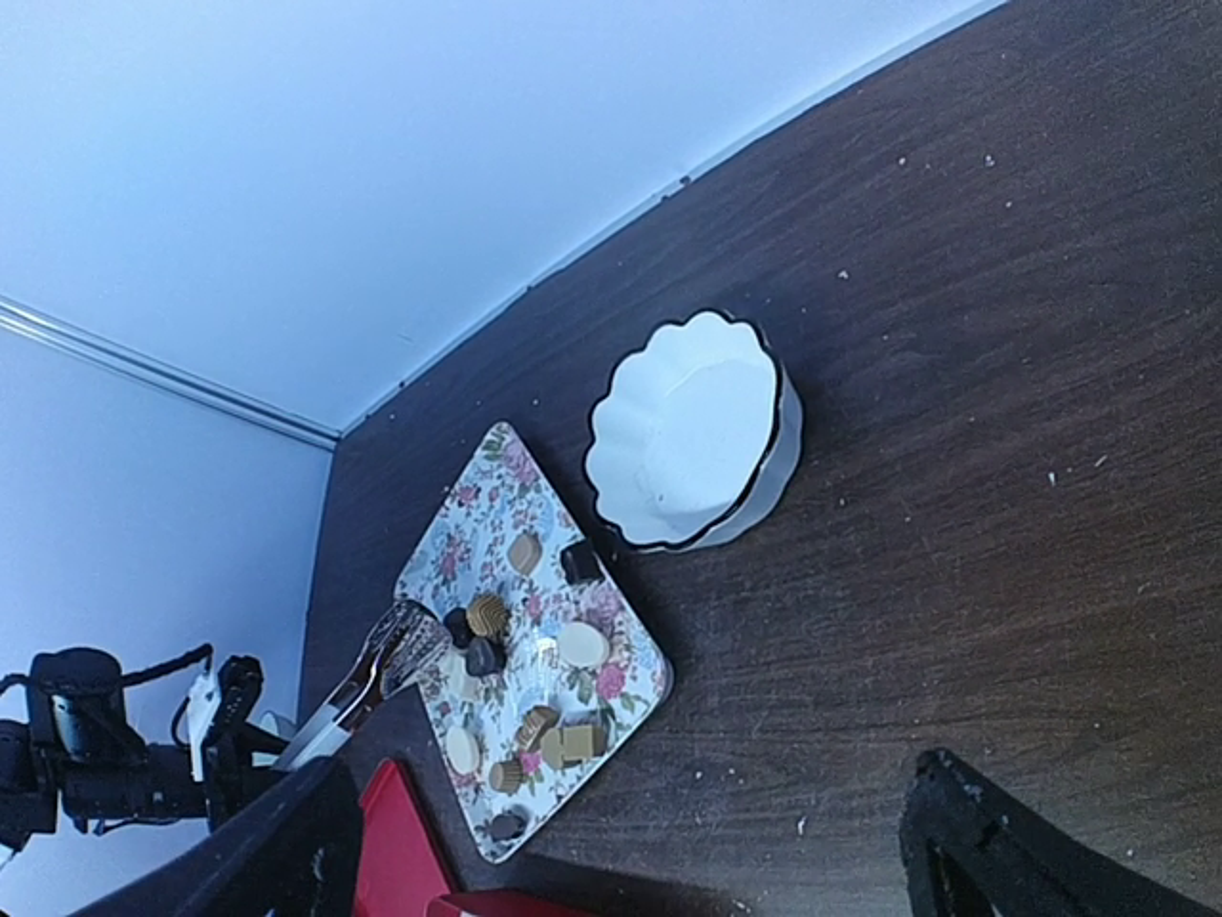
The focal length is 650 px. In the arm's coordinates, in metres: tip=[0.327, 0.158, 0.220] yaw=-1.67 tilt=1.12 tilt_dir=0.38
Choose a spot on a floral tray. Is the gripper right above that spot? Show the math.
Floral tray: pixel (503, 497)
Going straight down, the gripper lands at: (979, 756)
Error right in the picture ≈ -0.324 m
Error up in the picture ≈ 0.231 m
Picture right, in the arm's axes = (cos(yaw), sin(yaw)) = (cos(-1.67), sin(-1.67)) = (-0.099, -0.995)
Picture up, in the arm's axes = (-sin(yaw), cos(yaw)) = (0.995, -0.099)
Move = error right * picture right + error up * picture up = -0.324 * (-0.099, -0.995) + 0.231 * (0.995, -0.099) = (0.262, 0.300) m
Target = tip + move = (0.327, 0.158) + (0.262, 0.300) = (0.589, 0.458) m
Distance to move = sqrt(0.262^2 + 0.300^2) = 0.398 m
Lined up (within 0.02 m)? 0.398 >= 0.02, so no
